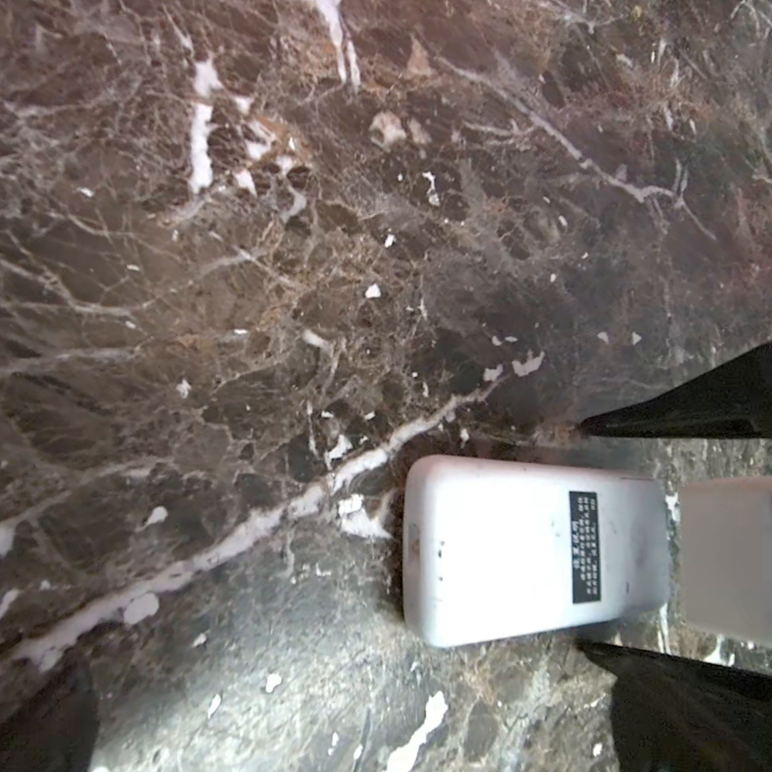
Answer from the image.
### which one closer to gripper, the small white battery cover at (533, 547) or the dark label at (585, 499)?
small white battery cover

